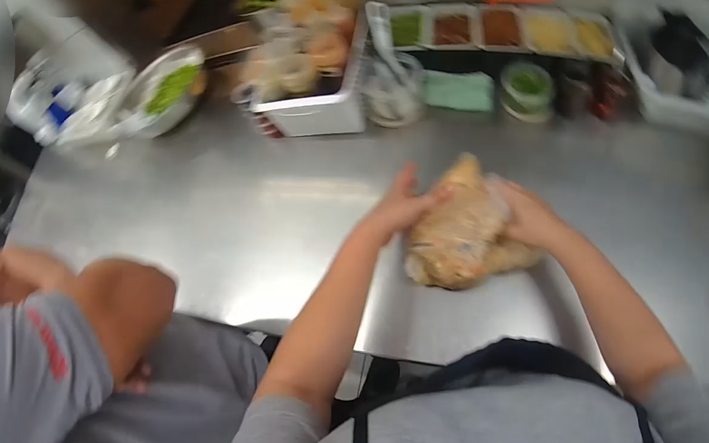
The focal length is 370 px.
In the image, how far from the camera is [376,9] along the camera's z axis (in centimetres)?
56.1

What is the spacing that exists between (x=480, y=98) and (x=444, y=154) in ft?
0.431

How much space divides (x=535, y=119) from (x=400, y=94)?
9.40 inches

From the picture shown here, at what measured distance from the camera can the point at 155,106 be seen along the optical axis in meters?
0.905

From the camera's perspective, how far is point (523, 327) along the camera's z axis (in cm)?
45.3

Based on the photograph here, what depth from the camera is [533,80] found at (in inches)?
21.07

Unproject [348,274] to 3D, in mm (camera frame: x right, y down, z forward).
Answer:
(-6, 52, 364)

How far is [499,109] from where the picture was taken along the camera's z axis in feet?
1.950

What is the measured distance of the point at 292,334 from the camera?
341mm

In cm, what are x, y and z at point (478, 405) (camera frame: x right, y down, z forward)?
(8.5, 12.1, 21.6)

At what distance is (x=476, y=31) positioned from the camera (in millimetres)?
575

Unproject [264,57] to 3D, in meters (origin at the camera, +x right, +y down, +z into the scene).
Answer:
(-0.160, -0.308, 0.627)

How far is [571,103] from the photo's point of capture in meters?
0.525

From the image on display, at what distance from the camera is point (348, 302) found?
0.360 metres

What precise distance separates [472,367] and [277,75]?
0.500m
